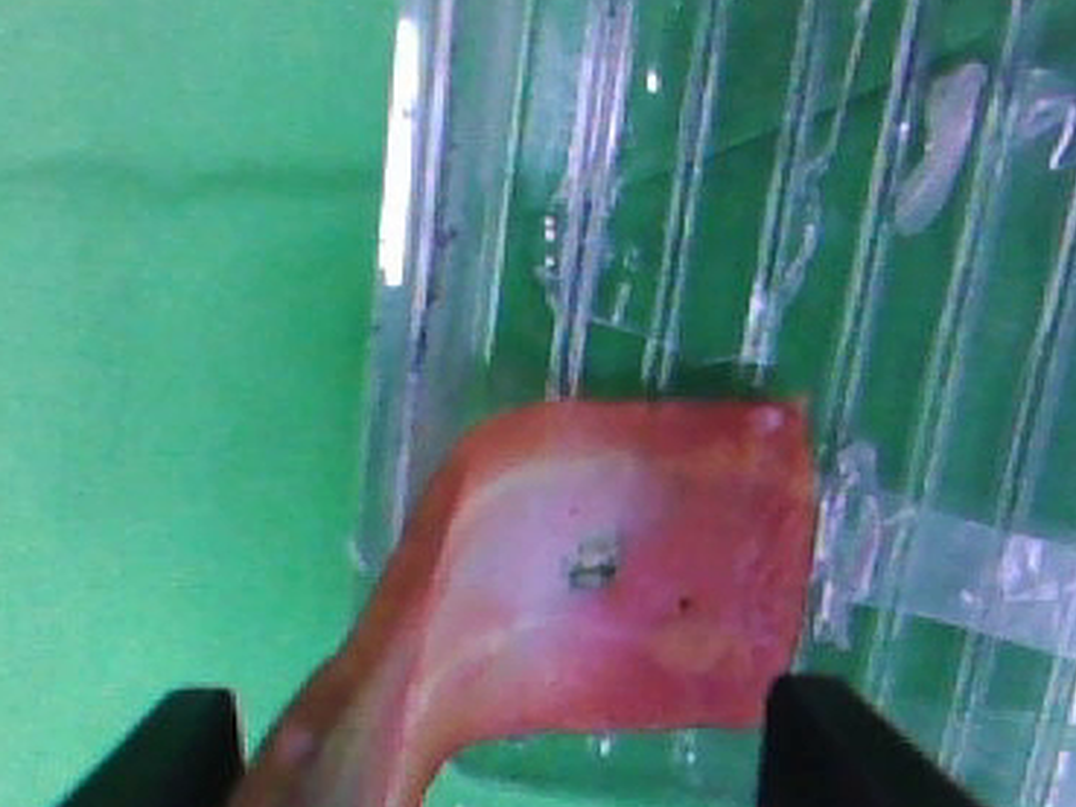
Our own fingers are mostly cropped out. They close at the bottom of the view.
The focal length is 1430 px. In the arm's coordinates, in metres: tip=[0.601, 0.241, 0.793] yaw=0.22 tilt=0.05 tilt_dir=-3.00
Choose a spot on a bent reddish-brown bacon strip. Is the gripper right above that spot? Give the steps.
Bent reddish-brown bacon strip: at (587, 592)
Where the gripper would land: (508, 532)
Error right in the picture: about 0.010 m
Error up in the picture: about -0.010 m
Picture right, in the arm's axes = (cos(yaw), sin(yaw)) = (cos(0.22), sin(0.22)) = (0.976, 0.218)
Picture up, in the arm's axes = (-sin(yaw), cos(yaw)) = (-0.218, 0.976)
Move = error right * picture right + error up * picture up = 0.010 * (0.976, 0.218) + (-0.010) * (-0.218, 0.976) = (0.012, -0.008) m
New position = tip + move = (0.601, 0.241) + (0.012, -0.008) = (0.613, 0.233) m
Distance to move = sqrt(0.012^2 + (-0.008)^2) = 0.014 m
Lined up (within 0.02 m)? 0.014 < 0.02, so yes
